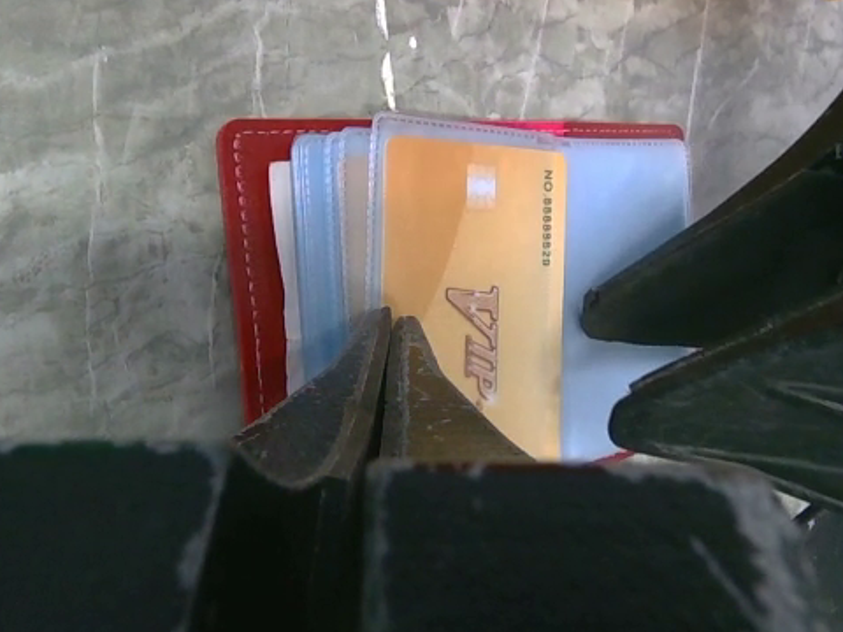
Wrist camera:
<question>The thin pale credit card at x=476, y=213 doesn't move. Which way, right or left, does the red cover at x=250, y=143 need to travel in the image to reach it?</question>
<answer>Right</answer>
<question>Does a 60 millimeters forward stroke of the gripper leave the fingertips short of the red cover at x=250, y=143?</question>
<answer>No</answer>
